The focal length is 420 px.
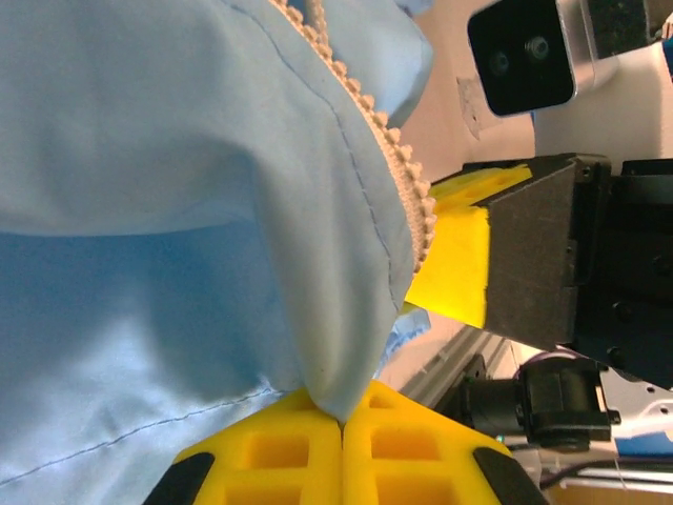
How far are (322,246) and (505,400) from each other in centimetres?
43.2

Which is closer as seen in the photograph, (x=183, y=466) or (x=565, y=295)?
(x=183, y=466)

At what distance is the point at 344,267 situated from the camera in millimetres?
85

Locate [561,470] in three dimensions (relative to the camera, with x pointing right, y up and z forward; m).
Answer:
(0.383, -0.374, 0.700)

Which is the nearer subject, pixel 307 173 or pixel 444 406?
pixel 307 173

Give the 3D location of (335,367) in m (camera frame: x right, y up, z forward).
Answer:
(0.000, -0.023, 0.081)

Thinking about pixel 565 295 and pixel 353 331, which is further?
pixel 565 295

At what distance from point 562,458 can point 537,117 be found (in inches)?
29.72

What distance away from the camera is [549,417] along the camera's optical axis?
1.286 feet

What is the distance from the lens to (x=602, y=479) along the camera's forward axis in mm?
665

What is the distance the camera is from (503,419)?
17.16 inches

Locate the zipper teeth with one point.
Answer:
[408, 195]

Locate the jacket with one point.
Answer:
(158, 210)

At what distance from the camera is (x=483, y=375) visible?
1.863ft

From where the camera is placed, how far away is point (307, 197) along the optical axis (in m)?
0.080

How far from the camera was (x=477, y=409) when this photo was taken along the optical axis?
452mm

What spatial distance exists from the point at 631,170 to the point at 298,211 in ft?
0.402

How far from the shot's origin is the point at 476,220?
106 millimetres

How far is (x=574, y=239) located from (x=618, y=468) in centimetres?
73.2
